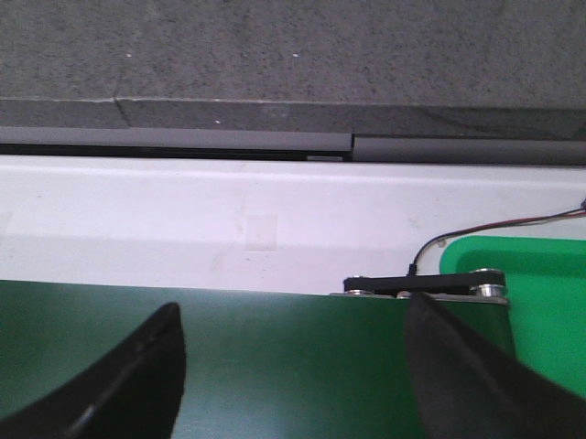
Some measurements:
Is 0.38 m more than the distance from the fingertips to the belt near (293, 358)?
yep
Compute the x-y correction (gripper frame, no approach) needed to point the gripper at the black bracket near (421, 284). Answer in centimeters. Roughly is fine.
right 10 cm, down 10 cm
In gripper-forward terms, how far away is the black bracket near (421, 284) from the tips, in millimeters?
around 193 mm
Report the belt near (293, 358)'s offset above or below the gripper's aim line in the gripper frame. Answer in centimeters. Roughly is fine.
down 13 cm
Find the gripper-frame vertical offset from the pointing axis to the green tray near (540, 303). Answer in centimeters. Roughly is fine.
down 14 cm
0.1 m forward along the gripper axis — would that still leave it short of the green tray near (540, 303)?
yep
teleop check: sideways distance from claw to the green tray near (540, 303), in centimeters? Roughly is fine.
right 21 cm
